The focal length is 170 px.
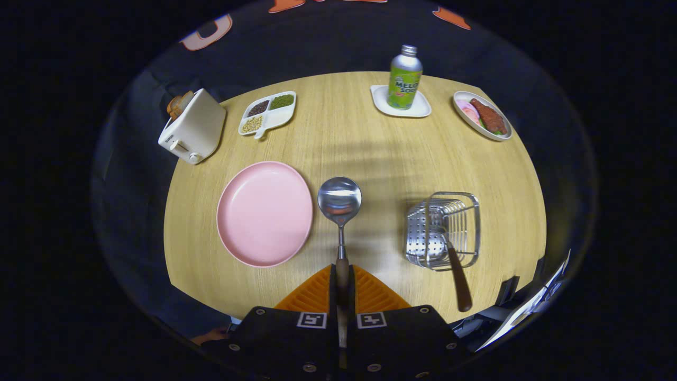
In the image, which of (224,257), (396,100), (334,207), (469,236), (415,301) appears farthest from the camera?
(396,100)

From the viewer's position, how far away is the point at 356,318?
0.06 meters

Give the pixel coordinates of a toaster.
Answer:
(191, 128)

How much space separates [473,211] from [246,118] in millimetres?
614

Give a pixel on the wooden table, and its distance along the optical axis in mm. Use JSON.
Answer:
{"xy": [359, 137], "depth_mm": 341}

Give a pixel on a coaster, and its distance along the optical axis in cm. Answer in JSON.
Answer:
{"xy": [421, 107], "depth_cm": 35.6}

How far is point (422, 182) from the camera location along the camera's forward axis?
296 millimetres

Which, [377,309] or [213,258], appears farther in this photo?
[213,258]

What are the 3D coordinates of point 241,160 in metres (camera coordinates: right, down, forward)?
(-0.244, -0.101, 0.357)

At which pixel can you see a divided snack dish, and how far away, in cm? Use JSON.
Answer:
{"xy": [267, 113], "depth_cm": 38.4}

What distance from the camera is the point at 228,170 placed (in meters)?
0.35

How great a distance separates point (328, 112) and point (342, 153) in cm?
15.1

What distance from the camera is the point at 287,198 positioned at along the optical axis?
30.1 centimetres

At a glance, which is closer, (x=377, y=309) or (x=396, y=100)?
(x=377, y=309)

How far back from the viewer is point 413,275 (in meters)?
0.25

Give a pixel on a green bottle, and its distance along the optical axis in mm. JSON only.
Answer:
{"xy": [405, 78], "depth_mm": 250}

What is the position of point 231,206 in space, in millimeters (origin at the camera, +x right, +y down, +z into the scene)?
(-230, 20, 304)

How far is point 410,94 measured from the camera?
0.30 meters

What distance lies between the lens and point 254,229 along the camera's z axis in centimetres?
29.3

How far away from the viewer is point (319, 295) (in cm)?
9.1

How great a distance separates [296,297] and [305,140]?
0.34m

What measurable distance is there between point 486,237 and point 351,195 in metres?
0.30
